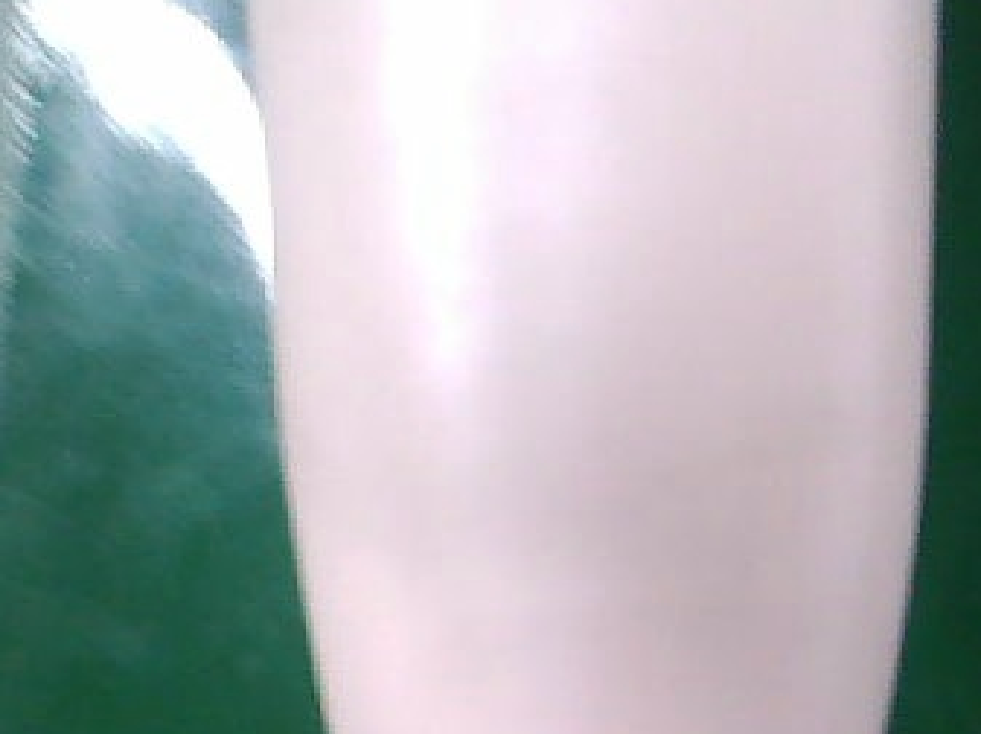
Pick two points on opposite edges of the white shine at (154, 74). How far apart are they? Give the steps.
Actual span ≈ 2.4 cm
Opposite edges: (102, 113), (213, 32)
Span in the image = √((213 - 102)² + (113 - 32)²) = 137 px
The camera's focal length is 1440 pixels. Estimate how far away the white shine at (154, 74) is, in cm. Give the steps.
Depth = focal length · actual span / span in the image = 1440 · 2.4 / 137 = 25.2 cm
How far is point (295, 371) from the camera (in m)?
0.083
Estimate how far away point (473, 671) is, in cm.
8.0
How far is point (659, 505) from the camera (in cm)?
7.7
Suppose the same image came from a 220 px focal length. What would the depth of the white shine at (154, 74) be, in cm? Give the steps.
Depth = focal length · actual span / span in the image = 220 · 2.4 / 137 = 3.9 cm
